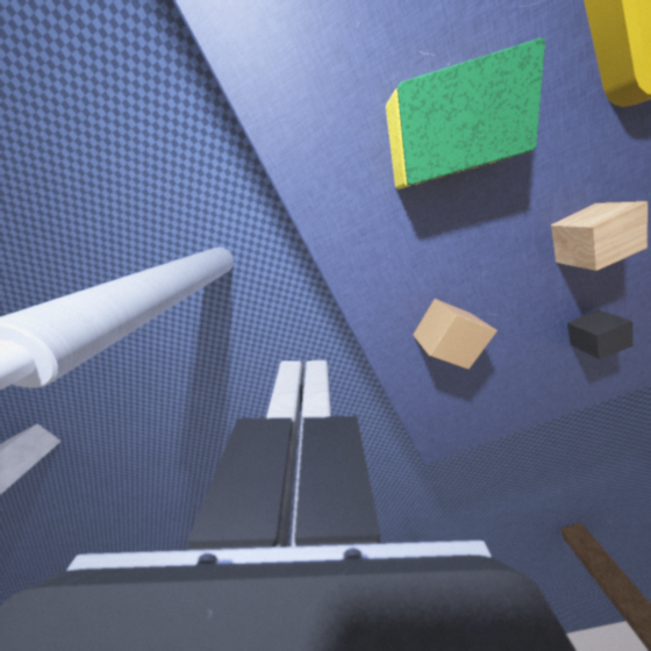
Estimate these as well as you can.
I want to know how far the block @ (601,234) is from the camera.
223 millimeters
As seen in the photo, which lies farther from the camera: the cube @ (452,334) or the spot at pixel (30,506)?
The spot at pixel (30,506)
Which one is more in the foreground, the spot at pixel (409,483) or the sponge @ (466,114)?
The sponge @ (466,114)
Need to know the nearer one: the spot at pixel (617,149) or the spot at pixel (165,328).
The spot at pixel (617,149)
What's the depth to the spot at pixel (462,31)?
198 millimeters
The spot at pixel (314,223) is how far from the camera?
253 millimeters
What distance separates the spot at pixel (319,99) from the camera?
213 millimeters
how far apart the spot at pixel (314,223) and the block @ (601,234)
265 millimeters
